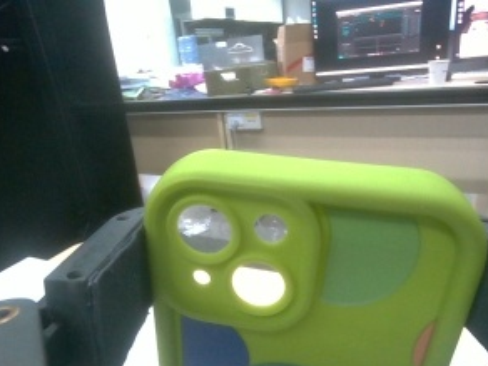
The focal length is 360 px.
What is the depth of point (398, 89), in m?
1.106
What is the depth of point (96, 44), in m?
1.287
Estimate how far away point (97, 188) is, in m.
1.515
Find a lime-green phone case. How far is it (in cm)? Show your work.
Pixel: (316, 256)
Endpoints: (152, 275), (480, 275)
Size in pixels = 480 - 152 = 328 px
Actual size ≈ 6.7 cm
Distance from the camera = focal length · actual size / size in pixels = 360 · 6.7 / 328 = 7.4 cm
